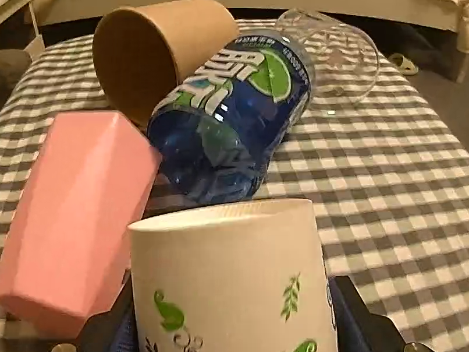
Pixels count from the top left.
(1) How much is the width of the blue bottle (centimetres)? Roughly is fine.
Solution: Approximately 6 cm.
(2) Which one is closer to the lens, the brown paper cup or the blue bottle, in this image?
Solution: The blue bottle is nearer the lens.
